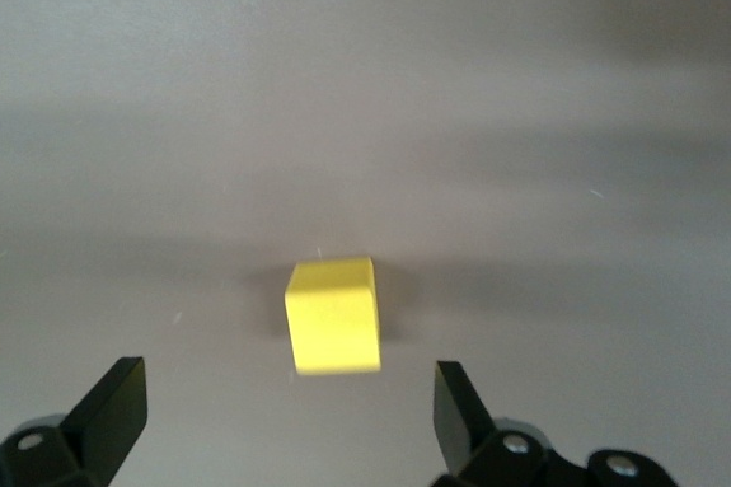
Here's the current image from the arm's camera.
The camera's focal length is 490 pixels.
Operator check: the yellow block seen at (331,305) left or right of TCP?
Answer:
Should be right.
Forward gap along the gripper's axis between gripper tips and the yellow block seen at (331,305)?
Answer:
4.4 inches from the fingertips.
